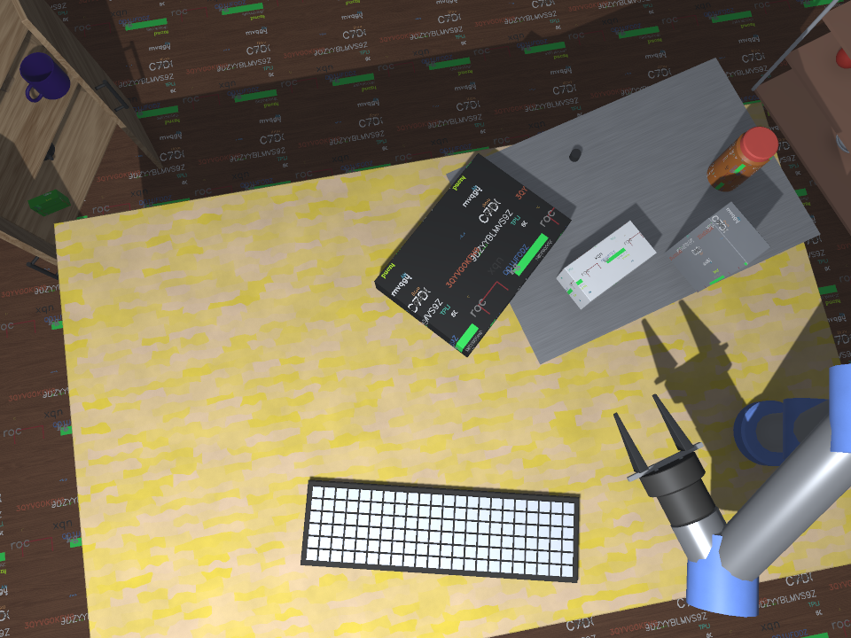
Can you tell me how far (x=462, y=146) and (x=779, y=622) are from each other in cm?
167.1

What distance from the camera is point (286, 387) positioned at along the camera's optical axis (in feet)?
3.648

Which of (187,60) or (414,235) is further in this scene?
(187,60)

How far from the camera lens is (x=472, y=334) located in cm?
107.6

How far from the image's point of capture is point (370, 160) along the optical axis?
6.981 ft

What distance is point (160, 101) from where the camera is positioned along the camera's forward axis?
2160 mm

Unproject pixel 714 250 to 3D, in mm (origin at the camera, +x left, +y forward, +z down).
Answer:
(-440, 1023, -105)

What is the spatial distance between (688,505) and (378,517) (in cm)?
47.4

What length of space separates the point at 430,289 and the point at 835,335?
155.8 cm

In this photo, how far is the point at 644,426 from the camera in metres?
1.105

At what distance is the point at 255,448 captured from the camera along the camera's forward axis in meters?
1.093

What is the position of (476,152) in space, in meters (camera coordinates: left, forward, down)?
(-0.091, 1.193, -0.296)

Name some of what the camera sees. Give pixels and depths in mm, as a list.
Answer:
- box [472,254]: 1101 mm

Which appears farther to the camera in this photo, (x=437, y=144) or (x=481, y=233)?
(x=437, y=144)

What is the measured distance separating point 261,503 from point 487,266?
529mm

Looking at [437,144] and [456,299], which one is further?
[437,144]

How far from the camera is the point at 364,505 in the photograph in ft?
3.481

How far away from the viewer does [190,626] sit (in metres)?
1.041
